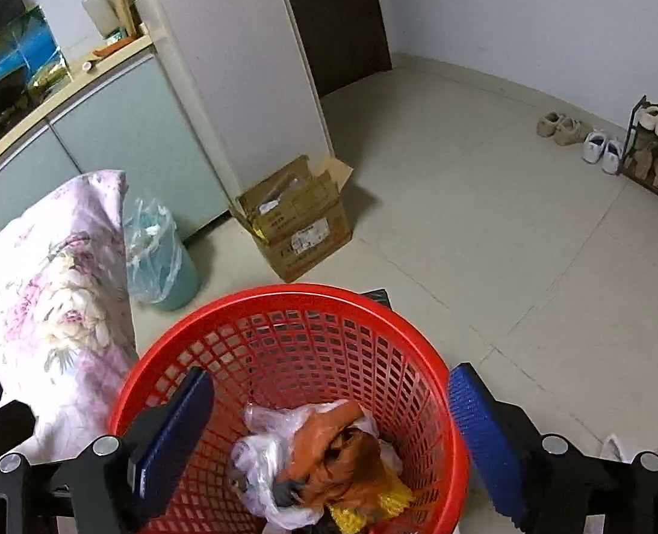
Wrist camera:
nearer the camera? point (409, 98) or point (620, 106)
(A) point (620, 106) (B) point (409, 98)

(A) point (620, 106)

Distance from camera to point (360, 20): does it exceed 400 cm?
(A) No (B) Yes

(A) No

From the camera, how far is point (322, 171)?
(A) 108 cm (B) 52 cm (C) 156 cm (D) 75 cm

(A) 108 cm

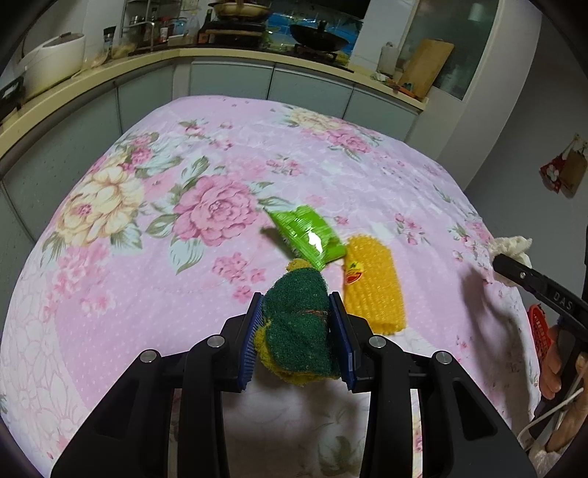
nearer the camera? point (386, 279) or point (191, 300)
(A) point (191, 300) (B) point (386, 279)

(A) point (191, 300)

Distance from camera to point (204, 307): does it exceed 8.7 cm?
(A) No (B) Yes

(B) Yes

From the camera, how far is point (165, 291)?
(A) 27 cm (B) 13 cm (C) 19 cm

(B) 13 cm

